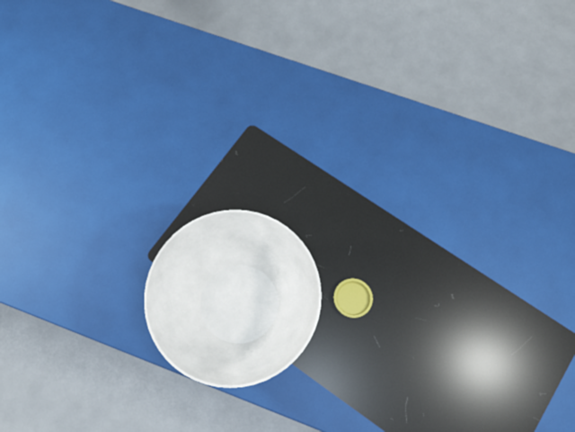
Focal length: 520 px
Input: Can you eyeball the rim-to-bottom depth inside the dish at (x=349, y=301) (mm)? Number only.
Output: 7
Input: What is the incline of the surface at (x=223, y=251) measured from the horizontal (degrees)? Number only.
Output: 52
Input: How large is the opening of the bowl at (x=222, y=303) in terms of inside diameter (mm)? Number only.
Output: 223
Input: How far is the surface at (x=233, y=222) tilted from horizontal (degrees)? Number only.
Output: 68
